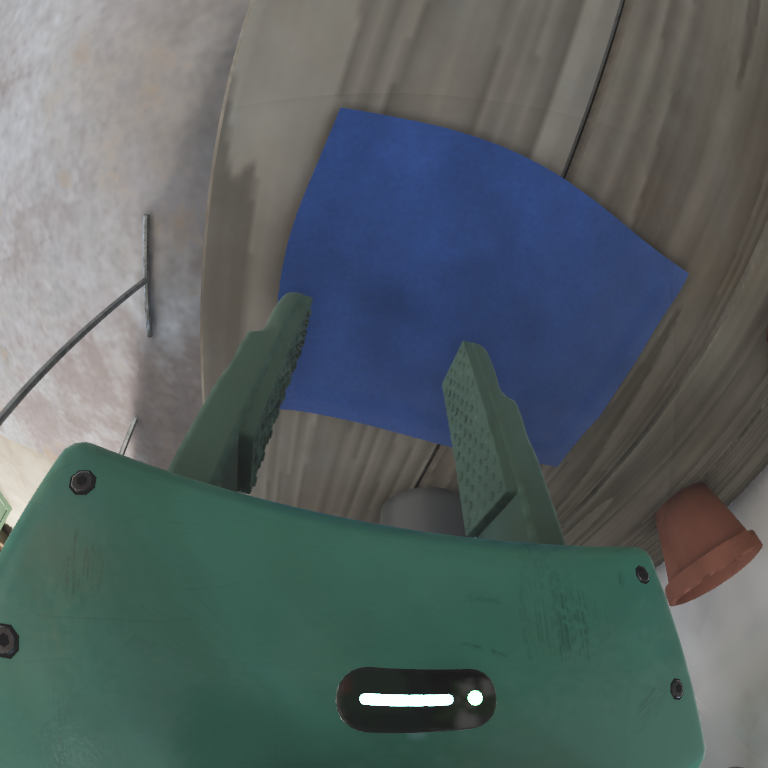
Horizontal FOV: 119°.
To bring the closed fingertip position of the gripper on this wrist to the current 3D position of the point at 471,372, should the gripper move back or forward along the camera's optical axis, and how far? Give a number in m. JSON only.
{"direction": "back", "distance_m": 0.024}

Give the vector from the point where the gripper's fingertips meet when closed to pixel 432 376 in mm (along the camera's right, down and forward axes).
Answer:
(26, 17, 50)

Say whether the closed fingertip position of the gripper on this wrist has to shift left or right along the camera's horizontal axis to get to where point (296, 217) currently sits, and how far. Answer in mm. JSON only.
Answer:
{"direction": "left", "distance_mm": 36}

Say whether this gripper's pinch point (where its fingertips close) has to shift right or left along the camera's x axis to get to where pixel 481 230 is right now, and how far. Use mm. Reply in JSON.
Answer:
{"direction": "right", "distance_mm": 43}

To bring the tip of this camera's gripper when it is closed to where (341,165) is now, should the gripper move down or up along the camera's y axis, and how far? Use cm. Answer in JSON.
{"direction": "up", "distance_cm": 6.7}

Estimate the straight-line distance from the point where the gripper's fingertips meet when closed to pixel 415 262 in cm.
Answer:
3.8

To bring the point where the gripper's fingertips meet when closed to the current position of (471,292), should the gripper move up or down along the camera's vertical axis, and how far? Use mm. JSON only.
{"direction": "up", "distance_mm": 22}

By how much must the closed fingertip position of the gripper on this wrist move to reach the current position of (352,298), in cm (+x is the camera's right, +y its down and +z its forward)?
(-1.4, -1.9, 2.3)

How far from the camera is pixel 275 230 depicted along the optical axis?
0.496 feet

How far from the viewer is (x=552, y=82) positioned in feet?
0.355

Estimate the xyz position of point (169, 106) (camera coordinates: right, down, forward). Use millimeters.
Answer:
(-593, -767, 698)

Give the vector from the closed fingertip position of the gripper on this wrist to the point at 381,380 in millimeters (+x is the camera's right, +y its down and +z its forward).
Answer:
(-1, 19, 52)

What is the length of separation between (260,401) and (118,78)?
1.274m

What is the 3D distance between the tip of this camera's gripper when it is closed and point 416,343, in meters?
0.041

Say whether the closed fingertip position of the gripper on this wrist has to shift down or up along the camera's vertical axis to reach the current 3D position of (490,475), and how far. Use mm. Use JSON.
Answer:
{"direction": "down", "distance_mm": 43}

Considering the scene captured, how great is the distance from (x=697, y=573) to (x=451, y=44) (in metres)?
0.412

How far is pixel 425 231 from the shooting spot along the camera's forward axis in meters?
0.149

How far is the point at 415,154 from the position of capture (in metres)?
0.128

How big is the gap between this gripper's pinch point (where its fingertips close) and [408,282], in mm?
33

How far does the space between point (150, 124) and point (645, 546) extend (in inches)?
55.98
